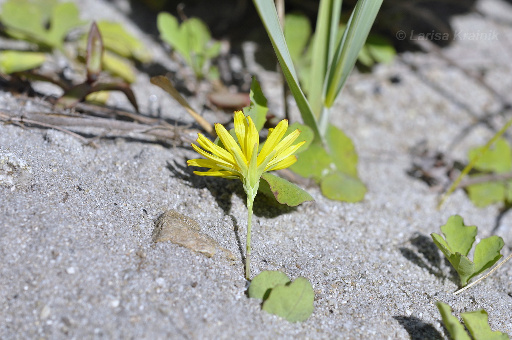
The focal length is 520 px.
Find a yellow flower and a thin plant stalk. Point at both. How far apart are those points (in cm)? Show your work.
Yellow flower: at (247, 158), depth ≈ 14.1 cm
Thin plant stalk: at (248, 240), depth ≈ 13.6 cm
Offset across the image ≈ 2.1 cm
Depth offset = 14.1 - 13.6 = 0.5 cm
Distance = sqrt(offset across the image^2 + depth offset^2) = sqrt(2.1^2 + 0.5^2) = 2.2 cm
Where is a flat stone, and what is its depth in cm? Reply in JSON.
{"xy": [183, 233], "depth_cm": 14.0}
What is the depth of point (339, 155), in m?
0.196
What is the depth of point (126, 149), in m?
0.169
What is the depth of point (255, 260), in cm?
14.5
